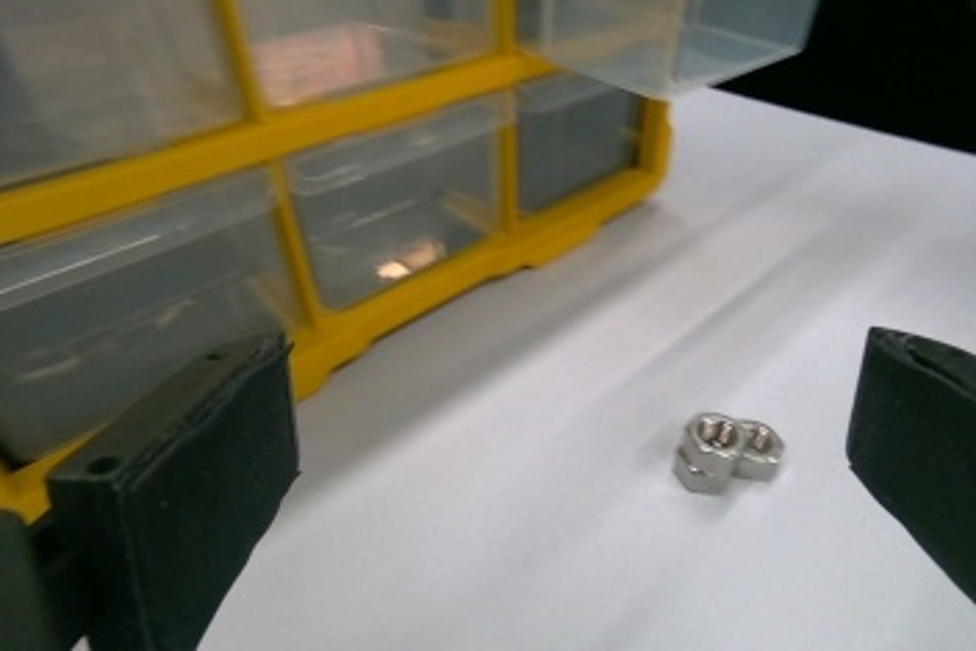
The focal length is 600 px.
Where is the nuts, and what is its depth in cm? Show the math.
Location: (727, 447)
Edges: (679, 447), (776, 467)
Span in pixels = sqrt((776 - 679)^2 + (467 - 447)^2) = 99 px
Actual span ≈ 3.8 cm
Distance = focal length * actual span / span in pixels = 600 * 3.8 / 99 = 23.0 cm
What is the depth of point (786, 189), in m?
0.427
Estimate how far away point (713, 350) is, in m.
0.295
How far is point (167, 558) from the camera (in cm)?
6.3
